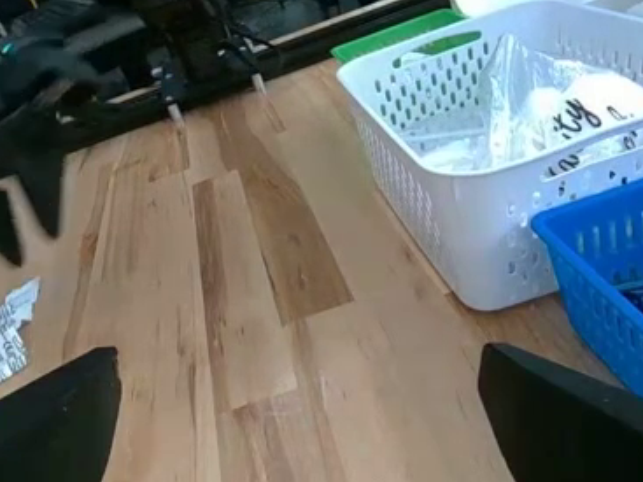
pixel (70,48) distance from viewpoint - 101.4 cm
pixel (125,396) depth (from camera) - 30.2 cm
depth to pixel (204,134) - 61.4 cm
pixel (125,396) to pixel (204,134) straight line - 37.3 cm
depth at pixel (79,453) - 8.1 cm
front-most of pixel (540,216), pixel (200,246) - Pixel (540,216)
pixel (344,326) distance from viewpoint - 30.9 cm
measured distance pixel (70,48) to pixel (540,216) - 100.7 cm
